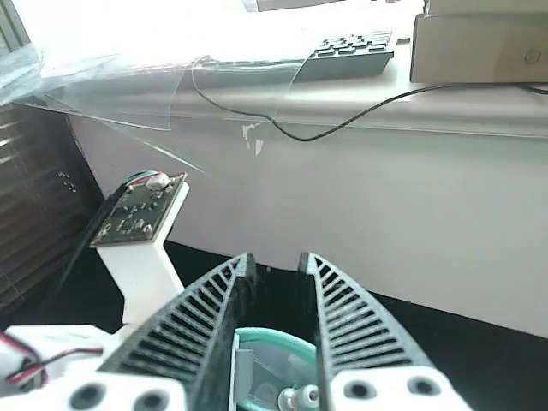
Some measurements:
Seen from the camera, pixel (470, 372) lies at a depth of 39.9 centimeters.
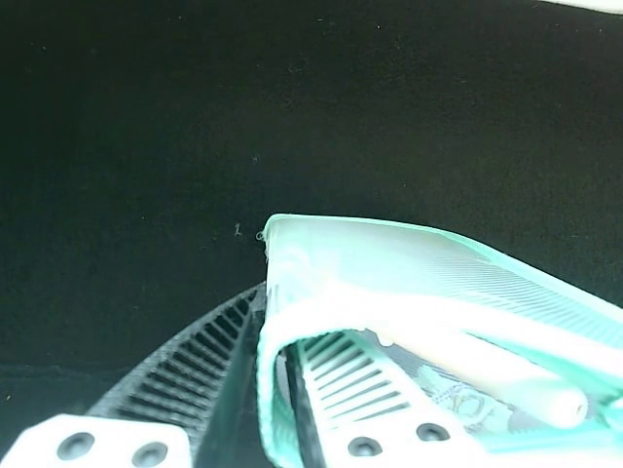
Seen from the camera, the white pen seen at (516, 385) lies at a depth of 11.1 centimeters.
